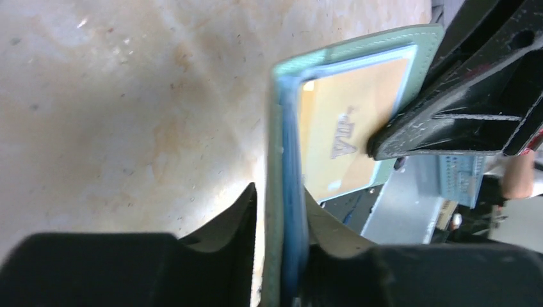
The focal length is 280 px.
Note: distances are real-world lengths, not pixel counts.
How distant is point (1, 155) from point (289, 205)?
0.120m

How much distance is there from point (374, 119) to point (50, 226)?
0.532 feet

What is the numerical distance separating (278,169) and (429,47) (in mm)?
89

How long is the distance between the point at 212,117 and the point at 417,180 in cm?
55.1

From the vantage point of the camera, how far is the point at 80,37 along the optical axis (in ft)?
0.409

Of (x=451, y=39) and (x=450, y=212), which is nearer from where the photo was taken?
(x=451, y=39)

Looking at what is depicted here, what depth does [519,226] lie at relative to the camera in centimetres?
434.4

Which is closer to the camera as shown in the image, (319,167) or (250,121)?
(319,167)

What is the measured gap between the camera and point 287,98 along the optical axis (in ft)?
0.323

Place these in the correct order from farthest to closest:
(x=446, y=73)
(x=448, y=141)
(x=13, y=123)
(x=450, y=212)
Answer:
1. (x=450, y=212)
2. (x=448, y=141)
3. (x=446, y=73)
4. (x=13, y=123)

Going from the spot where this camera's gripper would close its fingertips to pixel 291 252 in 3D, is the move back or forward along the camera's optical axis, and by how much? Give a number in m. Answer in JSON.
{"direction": "back", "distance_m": 0.070}

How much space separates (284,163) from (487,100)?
0.437 ft

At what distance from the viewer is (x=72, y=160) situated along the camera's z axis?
0.424ft

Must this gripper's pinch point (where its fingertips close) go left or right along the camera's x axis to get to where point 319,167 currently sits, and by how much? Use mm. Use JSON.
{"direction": "right", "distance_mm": 22}

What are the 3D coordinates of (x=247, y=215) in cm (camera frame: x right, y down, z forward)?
(-1.1, 2.3, 10.2)

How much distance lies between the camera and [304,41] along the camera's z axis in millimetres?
247

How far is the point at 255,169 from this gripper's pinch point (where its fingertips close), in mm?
77

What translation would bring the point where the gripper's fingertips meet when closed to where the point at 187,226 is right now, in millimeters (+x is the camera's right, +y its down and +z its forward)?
(-59, 29, 34)

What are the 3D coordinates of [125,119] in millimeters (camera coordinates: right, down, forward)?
(-79, -18, 145)

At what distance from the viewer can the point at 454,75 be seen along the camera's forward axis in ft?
0.439

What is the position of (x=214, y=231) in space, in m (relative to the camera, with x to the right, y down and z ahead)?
(-0.019, 0.024, 0.085)

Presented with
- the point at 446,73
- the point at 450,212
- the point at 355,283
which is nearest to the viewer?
the point at 355,283

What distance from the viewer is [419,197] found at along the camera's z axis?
25.05 inches

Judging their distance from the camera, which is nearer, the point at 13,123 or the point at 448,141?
the point at 13,123

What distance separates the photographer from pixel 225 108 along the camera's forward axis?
0.630 feet

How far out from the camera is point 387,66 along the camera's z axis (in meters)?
0.117
